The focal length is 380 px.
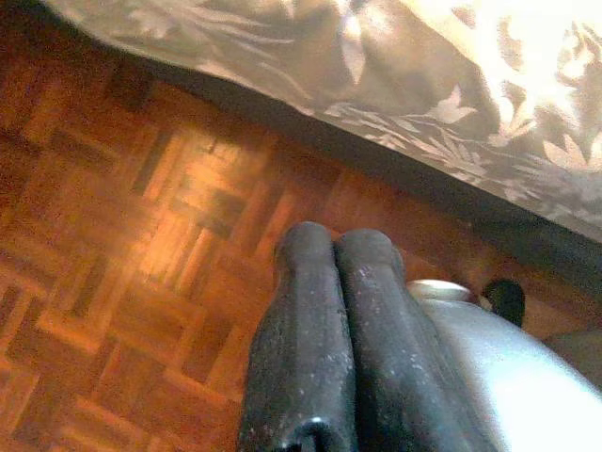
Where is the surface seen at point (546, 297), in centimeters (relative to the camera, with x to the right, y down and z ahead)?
(42.1, 12.6, 63.8)

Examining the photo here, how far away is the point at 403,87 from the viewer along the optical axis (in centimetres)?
28.7

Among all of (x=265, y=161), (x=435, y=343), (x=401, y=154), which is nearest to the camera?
(x=435, y=343)

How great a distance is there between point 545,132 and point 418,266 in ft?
1.380

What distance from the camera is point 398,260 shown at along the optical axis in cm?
8.3

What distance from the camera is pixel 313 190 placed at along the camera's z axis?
68.2 centimetres

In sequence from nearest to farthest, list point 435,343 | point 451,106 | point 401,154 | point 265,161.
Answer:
point 435,343 < point 451,106 < point 401,154 < point 265,161

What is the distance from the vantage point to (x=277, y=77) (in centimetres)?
34.4

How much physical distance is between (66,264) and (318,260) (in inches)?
32.22

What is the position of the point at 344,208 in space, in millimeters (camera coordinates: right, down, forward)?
(79, -26, 675)

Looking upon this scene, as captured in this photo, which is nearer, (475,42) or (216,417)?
(475,42)

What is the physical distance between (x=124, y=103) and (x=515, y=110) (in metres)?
0.683

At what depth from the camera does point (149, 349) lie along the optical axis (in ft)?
2.408

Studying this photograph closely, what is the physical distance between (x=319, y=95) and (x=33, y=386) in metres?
0.834

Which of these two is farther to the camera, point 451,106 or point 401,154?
point 401,154

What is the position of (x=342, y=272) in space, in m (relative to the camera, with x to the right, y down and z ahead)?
(0.009, 0.010, 0.079)

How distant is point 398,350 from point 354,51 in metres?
0.268

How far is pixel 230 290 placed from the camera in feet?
2.329

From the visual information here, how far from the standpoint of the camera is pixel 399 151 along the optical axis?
0.399 meters

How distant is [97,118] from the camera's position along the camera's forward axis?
0.727 m

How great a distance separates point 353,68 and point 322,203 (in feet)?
1.301

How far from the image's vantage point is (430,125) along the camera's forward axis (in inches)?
12.20

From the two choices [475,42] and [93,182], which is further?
[93,182]
